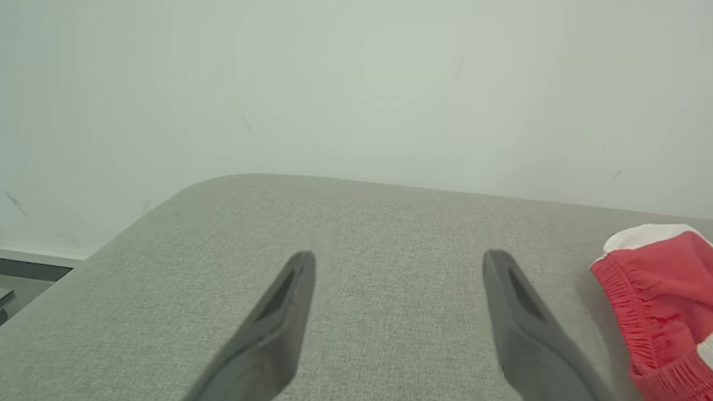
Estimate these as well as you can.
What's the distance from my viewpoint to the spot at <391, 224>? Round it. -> Estimated at 41cm.
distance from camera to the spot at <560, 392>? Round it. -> Estimated at 7cm.
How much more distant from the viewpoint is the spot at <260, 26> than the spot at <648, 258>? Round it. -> 37cm more distance.
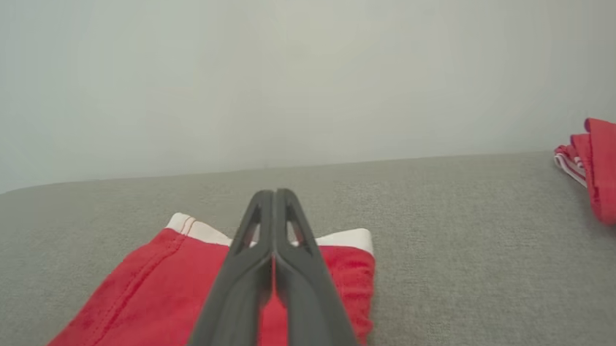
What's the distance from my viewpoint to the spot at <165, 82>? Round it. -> Estimated at 58cm.
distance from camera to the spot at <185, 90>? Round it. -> Estimated at 58cm.
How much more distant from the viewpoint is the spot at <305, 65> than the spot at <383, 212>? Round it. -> 21cm more distance.
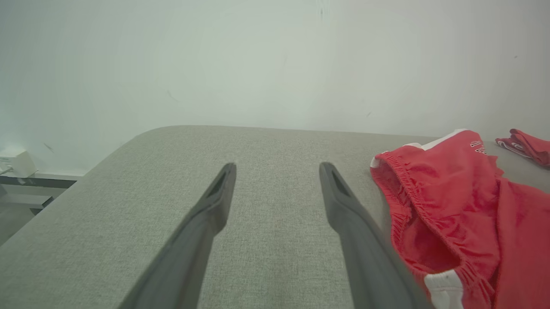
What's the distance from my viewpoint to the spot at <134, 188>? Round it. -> Estimated at 28cm.
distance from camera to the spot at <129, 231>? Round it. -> Estimated at 22cm.
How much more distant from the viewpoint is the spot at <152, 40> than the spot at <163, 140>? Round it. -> 11cm more distance.
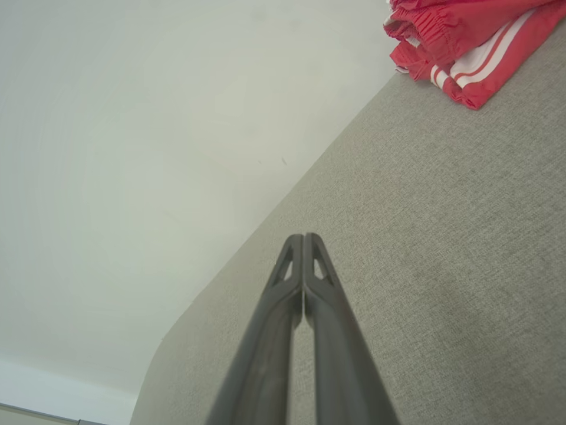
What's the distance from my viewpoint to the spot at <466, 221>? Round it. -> Estimated at 18cm.
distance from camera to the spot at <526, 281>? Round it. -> Estimated at 13cm.
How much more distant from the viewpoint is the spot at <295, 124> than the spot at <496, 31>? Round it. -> 36cm more distance.
